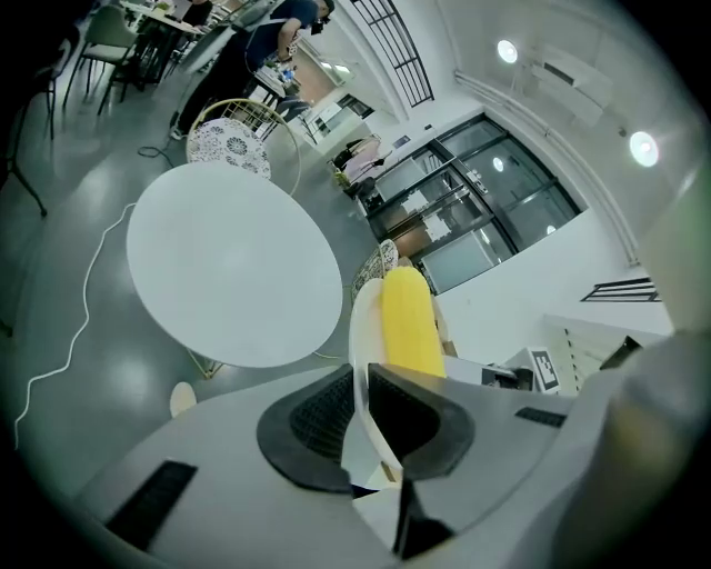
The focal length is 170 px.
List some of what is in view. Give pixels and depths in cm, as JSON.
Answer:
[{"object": "corn", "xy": [408, 322], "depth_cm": 13.6}, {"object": "table", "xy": [228, 261], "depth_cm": 23.9}]

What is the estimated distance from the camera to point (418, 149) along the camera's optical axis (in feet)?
11.533

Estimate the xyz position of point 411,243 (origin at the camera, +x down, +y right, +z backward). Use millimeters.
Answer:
(-876, 1216, -3634)

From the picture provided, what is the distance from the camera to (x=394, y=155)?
3.501m

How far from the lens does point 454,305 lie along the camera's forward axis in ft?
9.251

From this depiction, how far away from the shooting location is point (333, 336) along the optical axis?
1.285 m

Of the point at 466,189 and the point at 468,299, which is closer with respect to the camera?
the point at 468,299

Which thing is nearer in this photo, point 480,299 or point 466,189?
point 480,299

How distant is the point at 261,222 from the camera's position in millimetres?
343

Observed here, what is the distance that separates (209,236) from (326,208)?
2.682 metres

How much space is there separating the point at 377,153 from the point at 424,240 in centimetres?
241.6

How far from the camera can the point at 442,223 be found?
3349 millimetres

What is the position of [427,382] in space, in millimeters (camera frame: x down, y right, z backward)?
(51, 35, -74)

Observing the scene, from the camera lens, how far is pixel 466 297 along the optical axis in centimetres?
274.5

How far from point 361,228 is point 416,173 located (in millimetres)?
2043

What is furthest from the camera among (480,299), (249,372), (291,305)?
(480,299)

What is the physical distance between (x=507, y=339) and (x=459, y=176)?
140.77 inches

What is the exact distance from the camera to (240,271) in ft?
0.830
